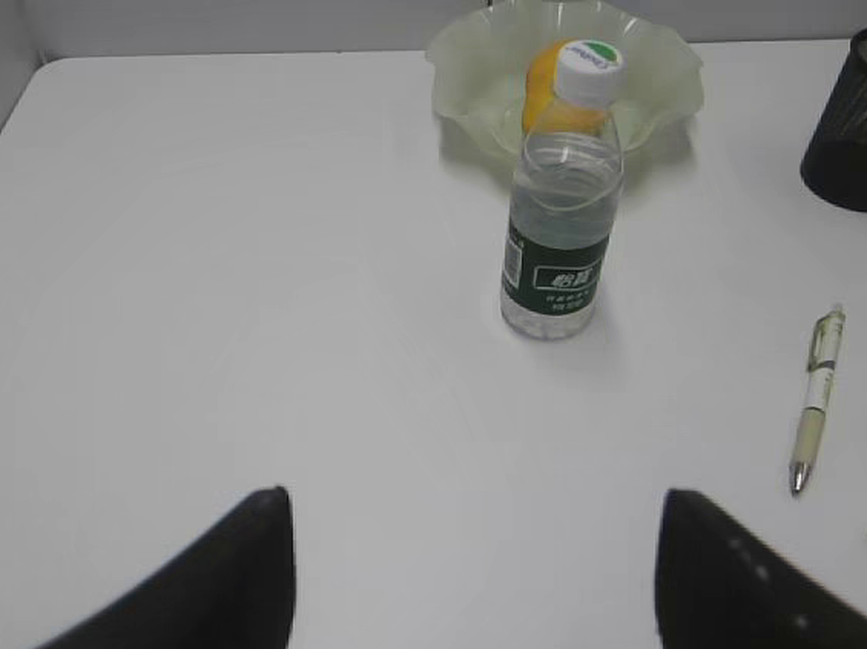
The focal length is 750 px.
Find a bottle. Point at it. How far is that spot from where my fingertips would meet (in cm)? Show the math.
Where the fingertips would meet: pixel (473, 563), depth ≈ 12.0 cm
Bottle: pixel (567, 187), depth ≈ 37.3 cm
Ahead = object depth - fingertip depth = 37.3 - 12.0 = 25.3 cm
Right of the fingertips ≈ 5.2 cm
Down from the fingertips ≈ -11.1 cm
Total distance = sqrt(ahead^2 + right^2 + down^2) = sqrt(25.3^2 + 5.2^2 + (-11.1)^2) = 28.1 cm
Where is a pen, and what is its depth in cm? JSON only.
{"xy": [821, 359], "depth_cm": 43.1}
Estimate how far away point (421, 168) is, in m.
0.57
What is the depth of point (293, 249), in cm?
50.5
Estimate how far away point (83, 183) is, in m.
0.55
